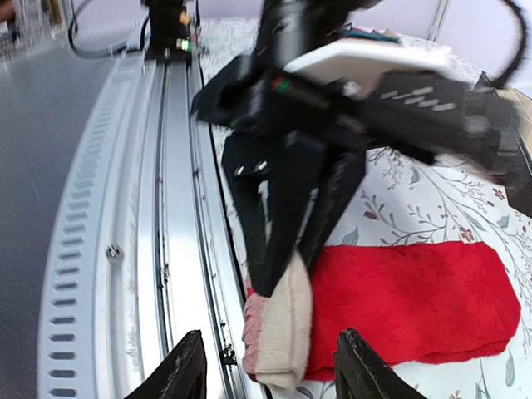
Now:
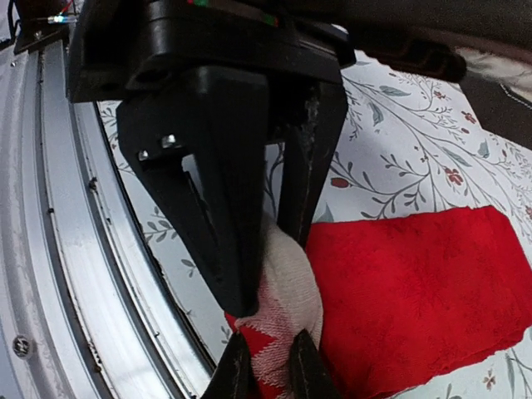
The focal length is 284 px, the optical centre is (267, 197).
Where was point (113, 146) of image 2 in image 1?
[218, 153]
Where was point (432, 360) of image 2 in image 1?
[404, 348]
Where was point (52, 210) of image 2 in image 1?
[162, 182]
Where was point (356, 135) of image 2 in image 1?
[393, 188]
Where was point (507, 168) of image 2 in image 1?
[522, 241]
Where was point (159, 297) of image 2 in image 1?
[225, 250]
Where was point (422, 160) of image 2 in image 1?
[442, 216]
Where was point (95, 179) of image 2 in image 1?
[200, 171]
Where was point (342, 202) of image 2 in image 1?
[367, 228]
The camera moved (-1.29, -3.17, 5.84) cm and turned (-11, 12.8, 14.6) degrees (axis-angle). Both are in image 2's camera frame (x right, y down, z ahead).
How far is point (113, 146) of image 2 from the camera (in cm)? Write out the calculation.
Same point in image 1: (218, 153)
Lens distortion: too large to triangulate
Depth by eye: about 14.9 cm
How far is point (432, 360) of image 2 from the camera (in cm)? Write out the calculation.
Same point in image 1: (404, 348)
Lens distortion: too large to triangulate
Depth by eye: about 9.2 cm
